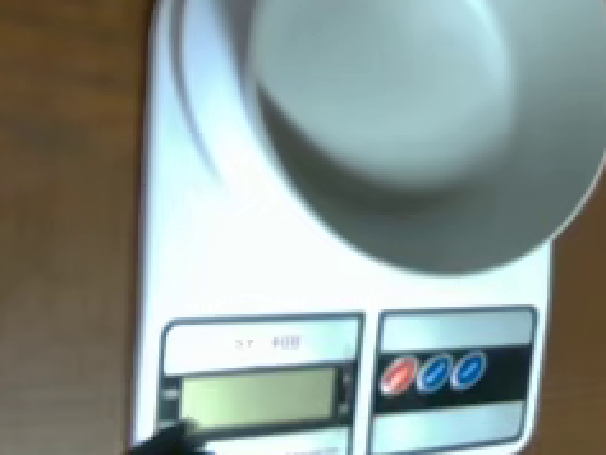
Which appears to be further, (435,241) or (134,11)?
(134,11)

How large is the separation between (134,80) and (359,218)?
0.089 metres

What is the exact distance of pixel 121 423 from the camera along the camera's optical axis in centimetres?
29.1

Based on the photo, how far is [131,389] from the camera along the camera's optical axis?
0.289 meters

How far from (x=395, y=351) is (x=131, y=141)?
0.377 feet

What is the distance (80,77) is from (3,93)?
2.2 cm

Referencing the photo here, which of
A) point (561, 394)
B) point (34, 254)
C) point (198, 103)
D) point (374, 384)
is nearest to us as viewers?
point (198, 103)

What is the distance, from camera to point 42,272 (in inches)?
11.02

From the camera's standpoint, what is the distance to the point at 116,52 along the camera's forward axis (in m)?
0.283

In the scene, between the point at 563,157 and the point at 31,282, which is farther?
the point at 31,282

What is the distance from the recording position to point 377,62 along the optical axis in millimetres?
270

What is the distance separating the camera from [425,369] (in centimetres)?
30.5

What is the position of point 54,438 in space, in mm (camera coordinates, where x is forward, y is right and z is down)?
(284, -75, 66)

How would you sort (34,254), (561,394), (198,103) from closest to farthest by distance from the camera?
1. (198,103)
2. (34,254)
3. (561,394)

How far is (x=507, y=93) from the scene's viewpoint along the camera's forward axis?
0.924 feet

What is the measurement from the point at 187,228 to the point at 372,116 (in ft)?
0.222

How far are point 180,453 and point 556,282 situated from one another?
0.281 metres

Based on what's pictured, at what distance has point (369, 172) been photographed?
271 millimetres

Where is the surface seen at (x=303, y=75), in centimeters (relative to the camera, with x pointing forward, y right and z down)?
(26.1, 0.1, -4.7)

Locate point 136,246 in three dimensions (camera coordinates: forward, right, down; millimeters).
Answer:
(289, -52, 6)

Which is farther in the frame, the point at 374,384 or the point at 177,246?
the point at 374,384

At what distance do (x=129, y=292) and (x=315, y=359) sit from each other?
65 millimetres

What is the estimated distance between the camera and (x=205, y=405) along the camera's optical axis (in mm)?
280
